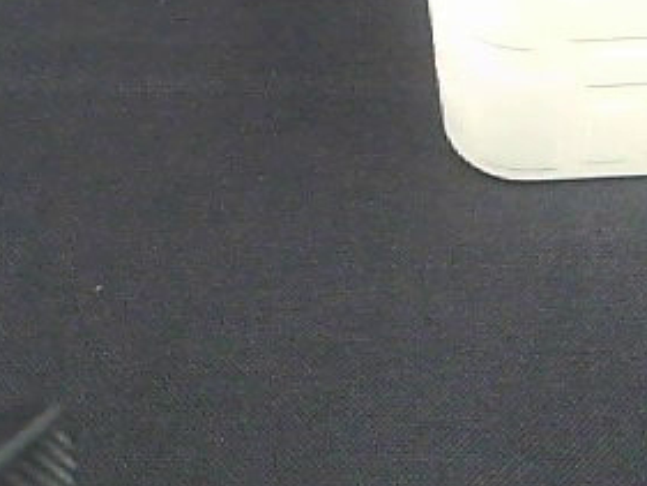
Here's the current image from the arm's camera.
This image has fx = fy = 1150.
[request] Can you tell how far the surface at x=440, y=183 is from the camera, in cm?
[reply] Looks like 44.4 cm.
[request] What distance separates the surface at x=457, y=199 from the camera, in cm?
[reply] 43.9 cm or so.
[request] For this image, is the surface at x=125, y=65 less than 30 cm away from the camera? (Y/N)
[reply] N
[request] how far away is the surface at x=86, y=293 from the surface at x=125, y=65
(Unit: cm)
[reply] Around 11.4 cm, point to point.
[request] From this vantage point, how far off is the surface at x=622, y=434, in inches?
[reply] It's 14.8 in away.
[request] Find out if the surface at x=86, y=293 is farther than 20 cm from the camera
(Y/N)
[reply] Y
